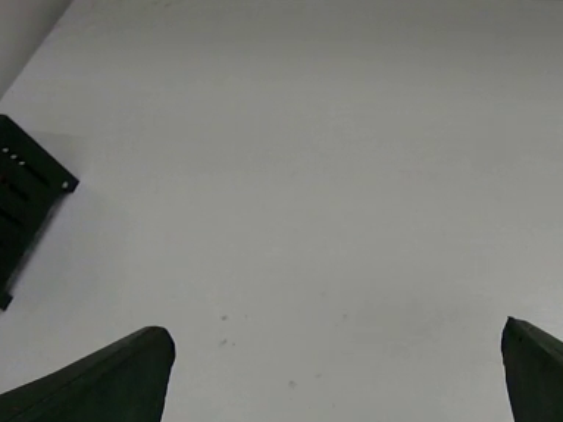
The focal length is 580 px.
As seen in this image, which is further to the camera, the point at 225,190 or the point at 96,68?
the point at 96,68

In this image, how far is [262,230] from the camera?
25.65 inches

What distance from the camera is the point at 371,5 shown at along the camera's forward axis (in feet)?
2.612

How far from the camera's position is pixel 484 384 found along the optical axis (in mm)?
476

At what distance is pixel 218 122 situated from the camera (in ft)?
2.525

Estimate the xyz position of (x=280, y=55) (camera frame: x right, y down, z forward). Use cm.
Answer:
(0.0, -20.7, 80.2)

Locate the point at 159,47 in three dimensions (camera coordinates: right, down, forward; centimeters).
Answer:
(-17.5, -23.7, 89.7)

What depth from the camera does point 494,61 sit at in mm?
671

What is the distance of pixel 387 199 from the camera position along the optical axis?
2.025 feet

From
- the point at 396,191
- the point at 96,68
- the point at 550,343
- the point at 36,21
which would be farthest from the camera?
the point at 36,21

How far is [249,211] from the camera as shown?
2.207 feet

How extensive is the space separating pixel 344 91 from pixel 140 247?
308 millimetres

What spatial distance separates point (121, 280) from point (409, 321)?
1.103ft

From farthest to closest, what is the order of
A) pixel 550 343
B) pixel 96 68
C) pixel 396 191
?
pixel 96 68 > pixel 396 191 > pixel 550 343

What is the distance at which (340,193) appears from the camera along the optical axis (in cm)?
64.2

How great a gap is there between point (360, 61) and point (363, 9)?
98 millimetres

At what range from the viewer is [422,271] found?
0.556 m

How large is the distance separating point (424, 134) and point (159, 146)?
0.342 m

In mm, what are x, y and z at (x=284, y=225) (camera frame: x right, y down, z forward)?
(4, 17, 644)

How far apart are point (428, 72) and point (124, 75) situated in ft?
1.462

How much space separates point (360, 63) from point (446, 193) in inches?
9.12

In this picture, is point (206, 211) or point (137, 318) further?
point (206, 211)
